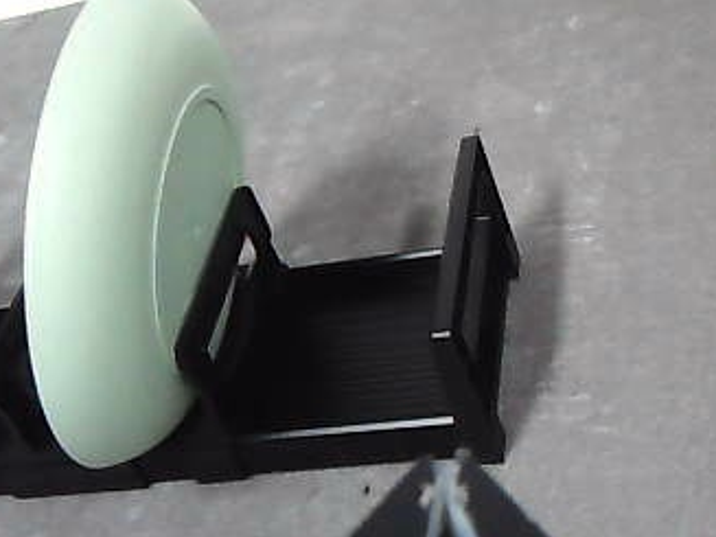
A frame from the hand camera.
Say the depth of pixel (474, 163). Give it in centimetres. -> approximately 41.4 centimetres
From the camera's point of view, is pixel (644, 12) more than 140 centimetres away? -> no
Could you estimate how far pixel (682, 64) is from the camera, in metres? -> approximately 0.538 metres
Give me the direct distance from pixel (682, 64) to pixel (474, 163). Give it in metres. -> approximately 0.193 metres
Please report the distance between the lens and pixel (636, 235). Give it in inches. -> approximately 18.0 inches
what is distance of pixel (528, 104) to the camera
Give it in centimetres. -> approximately 56.2 centimetres
